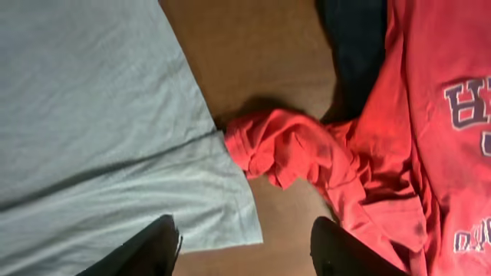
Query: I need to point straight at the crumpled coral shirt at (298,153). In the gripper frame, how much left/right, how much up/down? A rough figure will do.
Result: Right by 6 centimeters, down by 5 centimeters.
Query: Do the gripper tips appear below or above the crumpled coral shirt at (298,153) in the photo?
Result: Below.
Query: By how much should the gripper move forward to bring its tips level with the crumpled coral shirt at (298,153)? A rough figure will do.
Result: 15 centimeters.
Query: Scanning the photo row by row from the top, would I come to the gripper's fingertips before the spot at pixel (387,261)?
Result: Yes.
